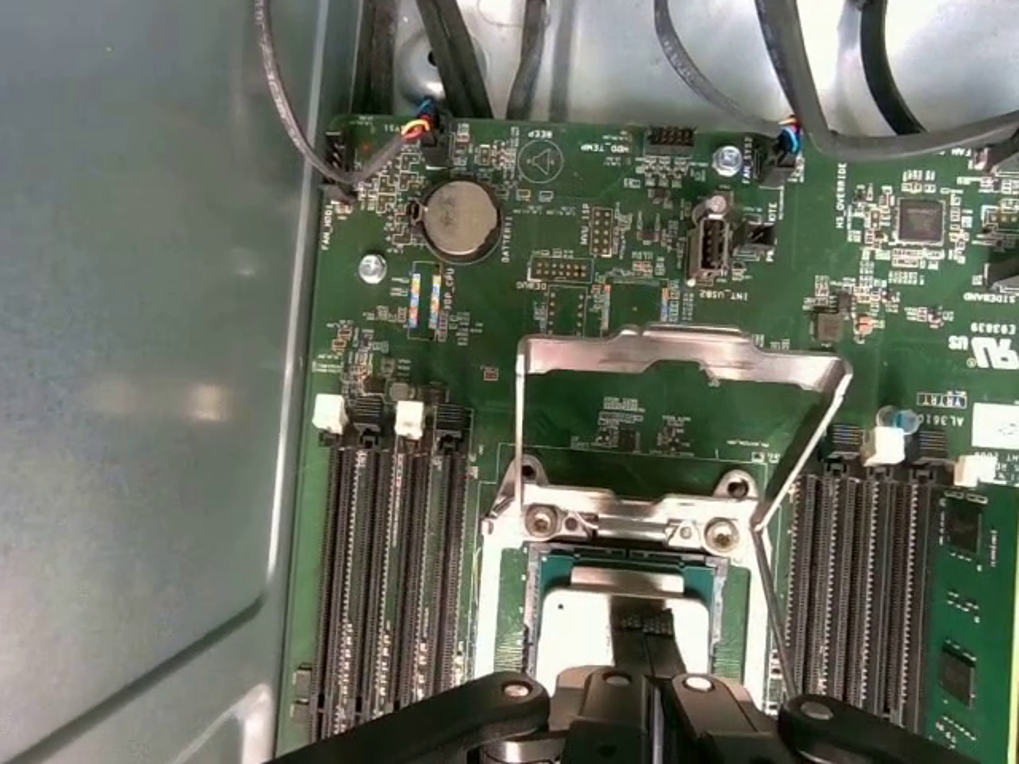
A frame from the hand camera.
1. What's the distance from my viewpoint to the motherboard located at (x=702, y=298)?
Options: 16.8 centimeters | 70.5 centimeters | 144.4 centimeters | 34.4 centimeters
16.8 centimeters
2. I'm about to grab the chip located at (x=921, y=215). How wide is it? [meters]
0.011 meters
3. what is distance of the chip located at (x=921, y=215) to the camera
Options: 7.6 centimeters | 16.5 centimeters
16.5 centimeters
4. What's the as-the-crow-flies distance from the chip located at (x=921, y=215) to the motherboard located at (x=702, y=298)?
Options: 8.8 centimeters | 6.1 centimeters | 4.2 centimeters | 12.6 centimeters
6.1 centimeters
